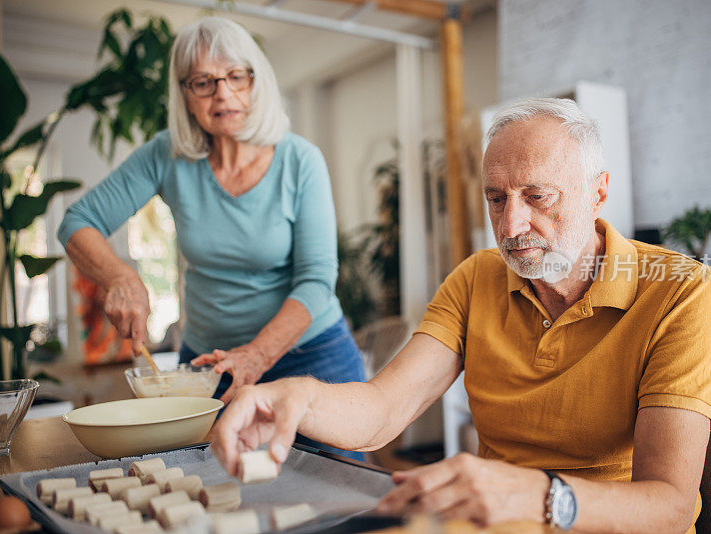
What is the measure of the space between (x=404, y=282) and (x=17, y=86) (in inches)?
111

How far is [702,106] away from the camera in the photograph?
308cm

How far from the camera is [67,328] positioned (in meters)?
6.98

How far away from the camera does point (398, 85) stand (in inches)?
187

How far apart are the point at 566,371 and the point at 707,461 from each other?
0.82 ft

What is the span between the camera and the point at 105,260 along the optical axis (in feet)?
5.06

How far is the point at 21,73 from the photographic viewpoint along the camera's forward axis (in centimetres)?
633

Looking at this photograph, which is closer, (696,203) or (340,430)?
(340,430)

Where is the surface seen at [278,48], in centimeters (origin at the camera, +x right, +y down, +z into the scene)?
(-78, -221, 684)

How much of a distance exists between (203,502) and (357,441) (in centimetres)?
41

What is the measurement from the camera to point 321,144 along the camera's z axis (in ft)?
22.8

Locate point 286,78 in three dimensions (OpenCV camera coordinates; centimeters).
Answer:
(-71, -193, 694)

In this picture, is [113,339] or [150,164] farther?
[113,339]

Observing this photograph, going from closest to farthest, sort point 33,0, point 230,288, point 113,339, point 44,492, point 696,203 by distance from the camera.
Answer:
1. point 44,492
2. point 230,288
3. point 696,203
4. point 33,0
5. point 113,339

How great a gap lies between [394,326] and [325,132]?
2938mm

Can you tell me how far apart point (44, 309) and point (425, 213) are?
4465 mm

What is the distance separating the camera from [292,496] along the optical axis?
0.82 meters

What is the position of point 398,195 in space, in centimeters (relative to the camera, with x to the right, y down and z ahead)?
(34, -56, 534)

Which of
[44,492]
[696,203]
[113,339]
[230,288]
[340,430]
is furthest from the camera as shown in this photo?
[113,339]

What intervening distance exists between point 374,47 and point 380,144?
86 centimetres

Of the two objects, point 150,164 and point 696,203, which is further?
point 696,203

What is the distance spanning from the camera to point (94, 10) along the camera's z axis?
580cm

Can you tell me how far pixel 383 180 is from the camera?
621 cm
